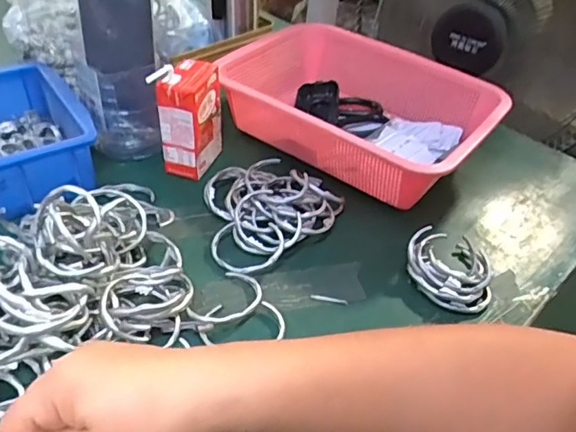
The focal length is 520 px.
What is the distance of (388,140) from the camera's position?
583mm

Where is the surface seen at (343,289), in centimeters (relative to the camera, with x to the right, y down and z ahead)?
(4.9, 6.5, 46.5)

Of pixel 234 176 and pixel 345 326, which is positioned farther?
pixel 234 176

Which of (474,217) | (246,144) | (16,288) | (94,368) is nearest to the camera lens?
(94,368)

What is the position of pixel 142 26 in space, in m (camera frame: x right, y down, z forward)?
(-0.149, -0.194, 0.537)

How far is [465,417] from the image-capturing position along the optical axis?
10.15 inches

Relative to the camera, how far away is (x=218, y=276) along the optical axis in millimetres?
467

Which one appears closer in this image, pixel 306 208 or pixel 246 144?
pixel 306 208

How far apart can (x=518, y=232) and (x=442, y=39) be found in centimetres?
29.6

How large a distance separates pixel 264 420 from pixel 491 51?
0.574 meters

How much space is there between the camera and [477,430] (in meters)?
0.258

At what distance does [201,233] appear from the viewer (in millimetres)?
503

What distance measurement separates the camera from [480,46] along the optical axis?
2.165 feet

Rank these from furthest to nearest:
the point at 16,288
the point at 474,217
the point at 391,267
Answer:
1. the point at 474,217
2. the point at 391,267
3. the point at 16,288

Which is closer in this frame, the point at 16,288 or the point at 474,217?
the point at 16,288

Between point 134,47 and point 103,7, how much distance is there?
4.7cm

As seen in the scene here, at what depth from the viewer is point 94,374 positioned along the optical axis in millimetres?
244

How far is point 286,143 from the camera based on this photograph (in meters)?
0.593

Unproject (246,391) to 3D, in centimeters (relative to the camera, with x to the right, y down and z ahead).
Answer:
(-2.0, 8.2, 24.7)

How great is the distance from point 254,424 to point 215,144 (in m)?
0.384

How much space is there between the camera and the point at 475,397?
25.8cm

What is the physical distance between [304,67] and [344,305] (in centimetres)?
38.0
